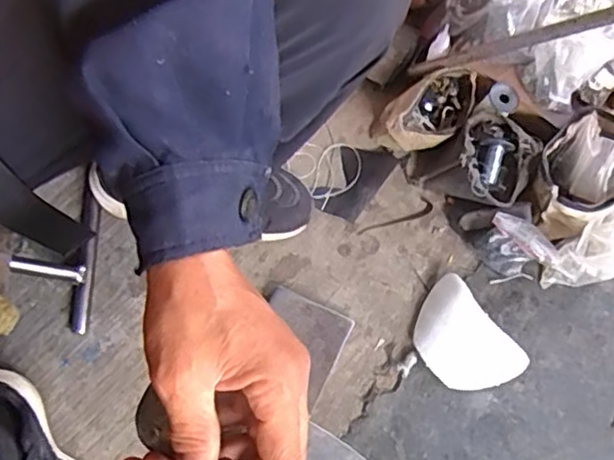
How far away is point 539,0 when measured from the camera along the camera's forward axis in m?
0.70

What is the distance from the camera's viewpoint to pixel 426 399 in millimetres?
707

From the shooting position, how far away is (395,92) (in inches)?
29.77

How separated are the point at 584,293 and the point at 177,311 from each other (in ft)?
1.84

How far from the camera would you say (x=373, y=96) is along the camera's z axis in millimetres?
773

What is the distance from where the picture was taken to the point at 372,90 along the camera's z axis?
772 millimetres

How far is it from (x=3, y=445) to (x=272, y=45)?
464mm

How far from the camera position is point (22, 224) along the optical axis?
1.430ft

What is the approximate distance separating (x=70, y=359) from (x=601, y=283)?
602 mm

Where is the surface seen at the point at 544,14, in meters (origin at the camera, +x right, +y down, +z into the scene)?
(0.262, -0.237, 0.701)

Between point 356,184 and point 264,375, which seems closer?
point 264,375

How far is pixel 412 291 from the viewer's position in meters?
0.74

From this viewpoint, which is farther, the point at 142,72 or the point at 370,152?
the point at 370,152

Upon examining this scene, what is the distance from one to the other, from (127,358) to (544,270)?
1.579 feet

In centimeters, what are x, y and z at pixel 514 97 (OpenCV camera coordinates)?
(23.4, -15.0, 71.8)

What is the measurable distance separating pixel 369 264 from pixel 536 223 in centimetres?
19.2

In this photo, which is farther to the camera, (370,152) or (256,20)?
(370,152)

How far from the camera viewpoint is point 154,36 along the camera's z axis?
300mm

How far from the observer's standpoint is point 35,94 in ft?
1.26

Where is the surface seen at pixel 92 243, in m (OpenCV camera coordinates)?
(-0.242, 0.016, 0.716)

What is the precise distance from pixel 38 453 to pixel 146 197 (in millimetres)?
400
